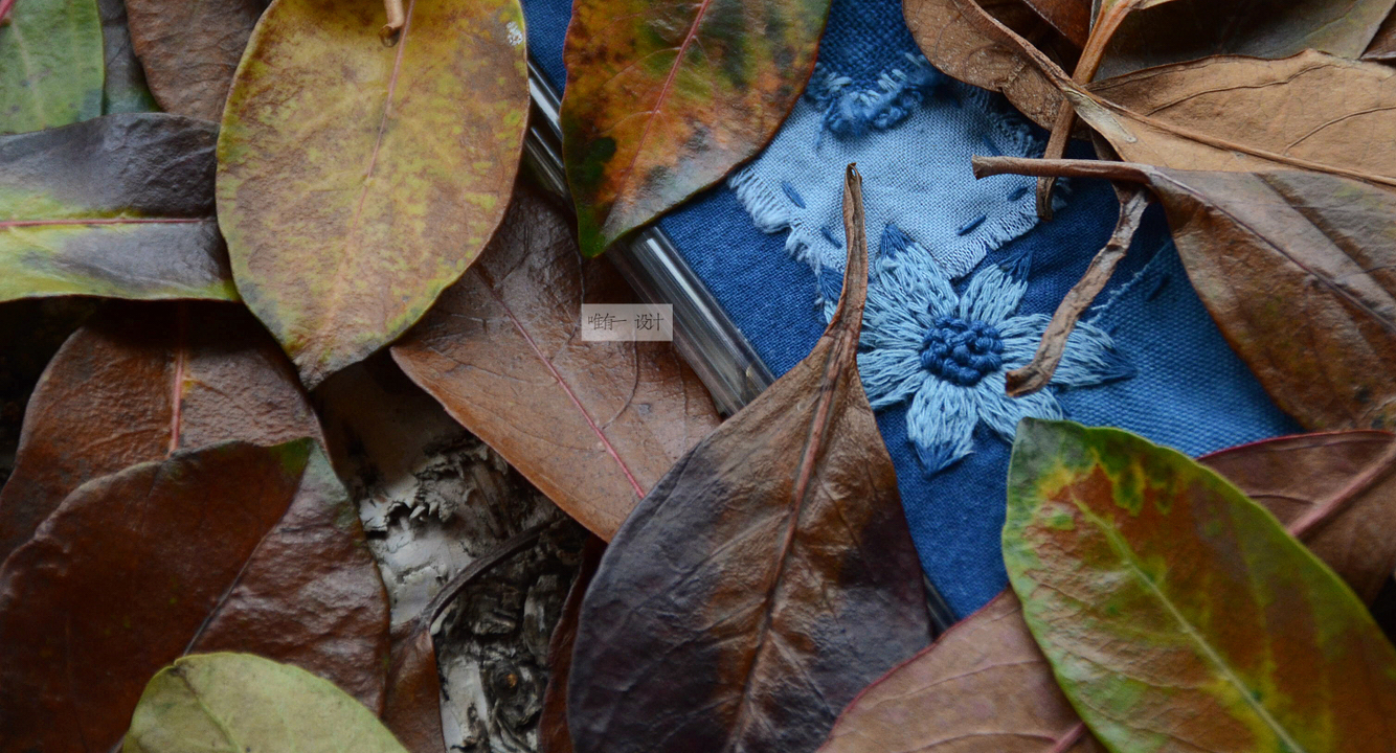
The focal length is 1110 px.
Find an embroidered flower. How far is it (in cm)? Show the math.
Pixel: (962, 350)
Edge pixels: (864, 317), (1127, 375)
Apparent size = √((1127 − 864)² + (375 − 317)²) = 269 px
Physical size ≈ 4.3 cm
Depth = focal length × physical size / apparent size = 1110 × 4.3 / 269 = 17.7 cm
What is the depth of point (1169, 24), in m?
0.183
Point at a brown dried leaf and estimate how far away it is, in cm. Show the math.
Pixel: (557, 371)
Edge pixels: (471, 268), (652, 485)
Apparent size = √((652 − 471)² + (485 − 268)²) = 283 px
Physical size ≈ 4.8 cm
Depth = focal length × physical size / apparent size = 1110 × 4.8 / 283 = 18.8 cm
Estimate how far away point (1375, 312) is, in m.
0.159
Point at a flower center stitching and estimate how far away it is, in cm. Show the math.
Pixel: (962, 350)
Edge pixels: (922, 349), (1003, 351)
Apparent size = √((1003 − 922)² + (351 − 349)²) = 81 px
Physical size ≈ 1.3 cm
Depth = focal length × physical size / apparent size = 1110 × 1.3 / 81 = 17.8 cm
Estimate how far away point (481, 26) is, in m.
0.183
